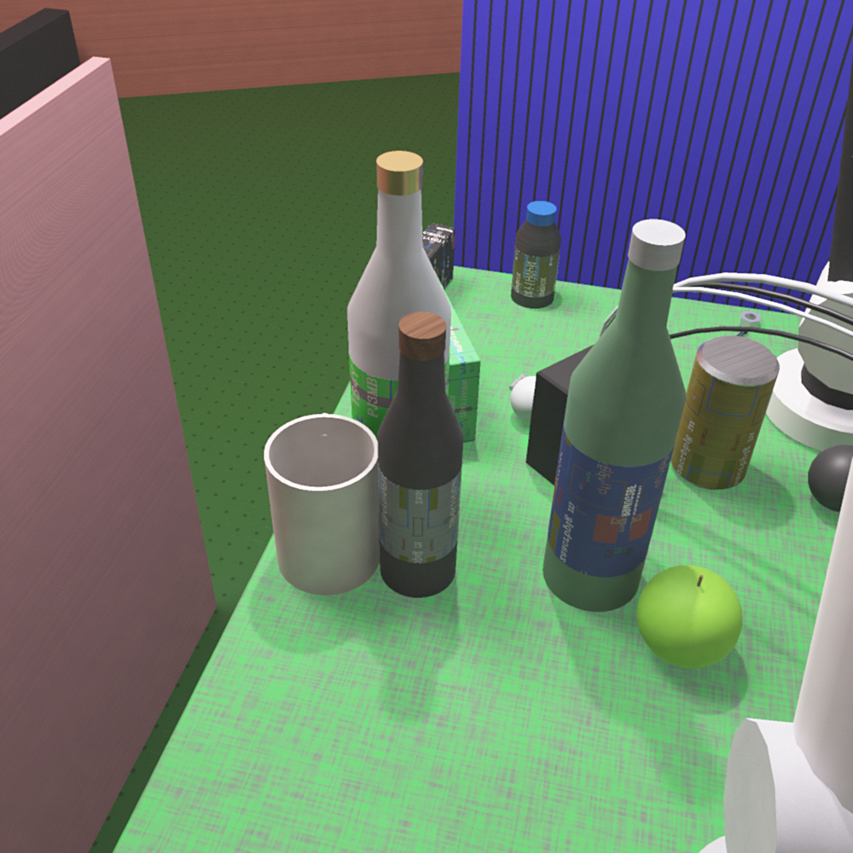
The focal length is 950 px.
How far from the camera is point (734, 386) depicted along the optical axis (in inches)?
29.34

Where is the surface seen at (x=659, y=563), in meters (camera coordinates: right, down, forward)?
(0.186, 0.109, 0.757)

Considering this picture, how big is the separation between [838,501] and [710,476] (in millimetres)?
102

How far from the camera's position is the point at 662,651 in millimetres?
656

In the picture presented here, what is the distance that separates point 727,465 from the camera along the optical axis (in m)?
0.798

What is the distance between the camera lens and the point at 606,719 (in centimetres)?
64.8

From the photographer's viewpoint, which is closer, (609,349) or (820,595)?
(609,349)

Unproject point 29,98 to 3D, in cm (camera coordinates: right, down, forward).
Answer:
(-122.7, -101.4, 293.2)

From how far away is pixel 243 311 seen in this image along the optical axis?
2.367m

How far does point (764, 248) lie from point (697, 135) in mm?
192

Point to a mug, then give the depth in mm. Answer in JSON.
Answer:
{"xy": [324, 519], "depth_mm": 671}

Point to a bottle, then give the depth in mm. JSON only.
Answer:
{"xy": [536, 258], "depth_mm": 992}

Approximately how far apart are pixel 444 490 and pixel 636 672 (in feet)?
0.628

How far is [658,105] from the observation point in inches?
48.22

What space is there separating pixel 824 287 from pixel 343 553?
0.470 metres

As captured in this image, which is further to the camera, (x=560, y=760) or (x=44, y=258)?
(x=44, y=258)

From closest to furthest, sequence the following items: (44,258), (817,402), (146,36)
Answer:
(817,402), (44,258), (146,36)

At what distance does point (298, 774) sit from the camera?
0.613 metres

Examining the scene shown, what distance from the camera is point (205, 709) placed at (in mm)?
648
